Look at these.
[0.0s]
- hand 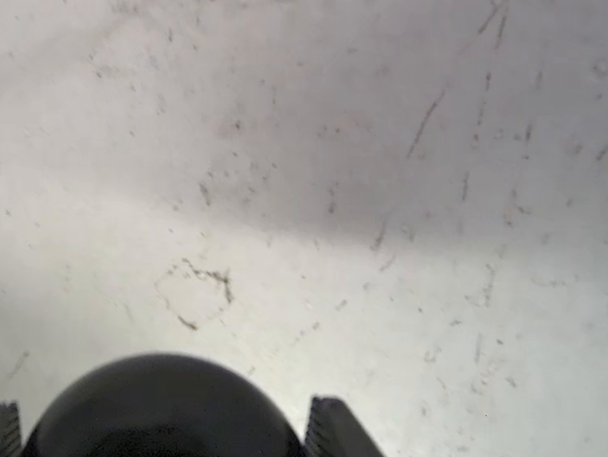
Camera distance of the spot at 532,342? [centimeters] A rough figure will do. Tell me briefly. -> Looks like 18 centimeters.
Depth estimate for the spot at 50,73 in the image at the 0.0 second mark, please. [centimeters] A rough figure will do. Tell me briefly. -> 17 centimeters or so.
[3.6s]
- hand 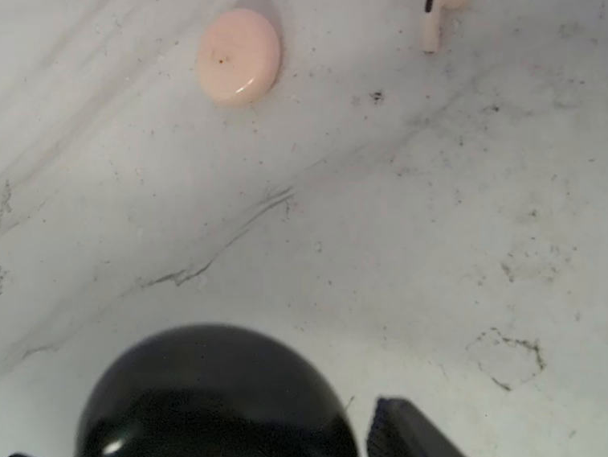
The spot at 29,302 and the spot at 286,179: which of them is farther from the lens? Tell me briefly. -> That's the spot at 29,302.
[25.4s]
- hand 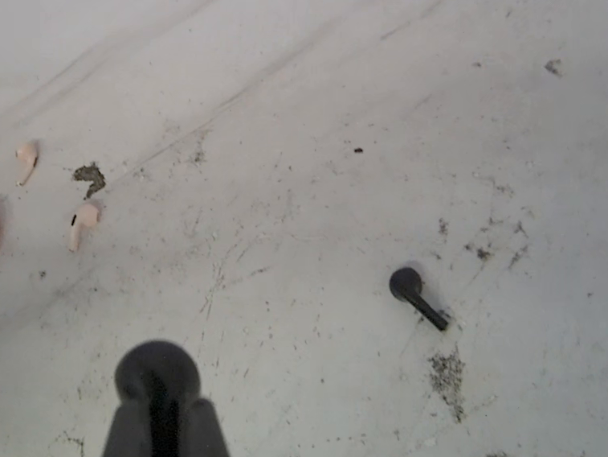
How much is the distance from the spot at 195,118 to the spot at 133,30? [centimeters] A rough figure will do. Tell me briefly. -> Estimated: 11 centimeters.
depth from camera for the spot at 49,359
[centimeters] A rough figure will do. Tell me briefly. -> The camera is 34 centimeters from the spot at 49,359.
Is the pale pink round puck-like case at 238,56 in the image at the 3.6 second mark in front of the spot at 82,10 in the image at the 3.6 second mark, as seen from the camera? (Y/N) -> Y
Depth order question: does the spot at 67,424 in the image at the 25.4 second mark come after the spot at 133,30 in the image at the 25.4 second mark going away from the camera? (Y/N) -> N
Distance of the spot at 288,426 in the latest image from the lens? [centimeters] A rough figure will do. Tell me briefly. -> Looks like 31 centimeters.
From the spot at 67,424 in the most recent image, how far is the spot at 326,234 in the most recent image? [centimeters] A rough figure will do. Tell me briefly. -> Roughly 19 centimeters in a straight line.
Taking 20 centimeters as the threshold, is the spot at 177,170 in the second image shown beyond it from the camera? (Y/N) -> Y
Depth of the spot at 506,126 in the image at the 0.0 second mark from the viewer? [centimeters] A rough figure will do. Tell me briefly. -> About 17 centimeters from the camera.
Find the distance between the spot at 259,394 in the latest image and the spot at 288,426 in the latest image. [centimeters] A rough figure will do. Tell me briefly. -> Best guess: 2 centimeters.
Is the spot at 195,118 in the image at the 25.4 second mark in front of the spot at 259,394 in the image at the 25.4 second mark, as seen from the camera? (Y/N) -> N
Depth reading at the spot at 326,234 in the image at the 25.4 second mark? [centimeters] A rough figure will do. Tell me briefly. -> I'd estimate 34 centimeters.
